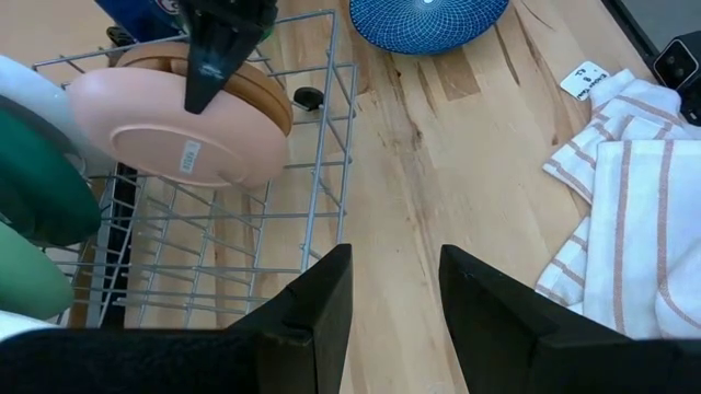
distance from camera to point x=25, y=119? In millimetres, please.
About 387mm.
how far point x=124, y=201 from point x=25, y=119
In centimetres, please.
About 17.4cm.
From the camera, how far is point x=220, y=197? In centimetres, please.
About 50.1cm.
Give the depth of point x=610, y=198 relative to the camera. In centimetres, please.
About 36.3cm.
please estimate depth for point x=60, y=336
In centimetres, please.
About 3.5cm.
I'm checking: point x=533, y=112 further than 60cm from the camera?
No.
